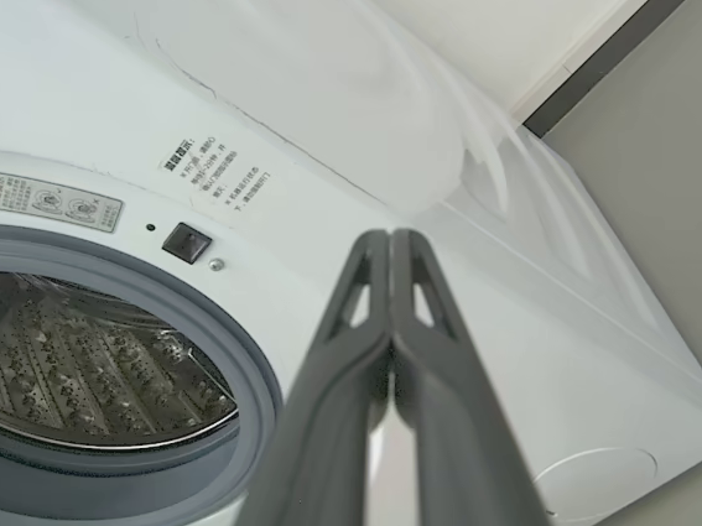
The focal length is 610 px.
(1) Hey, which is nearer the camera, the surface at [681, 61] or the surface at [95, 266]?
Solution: surface at [95, 266]
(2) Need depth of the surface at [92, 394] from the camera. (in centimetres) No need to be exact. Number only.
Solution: 78
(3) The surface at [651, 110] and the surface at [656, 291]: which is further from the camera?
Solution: surface at [651, 110]
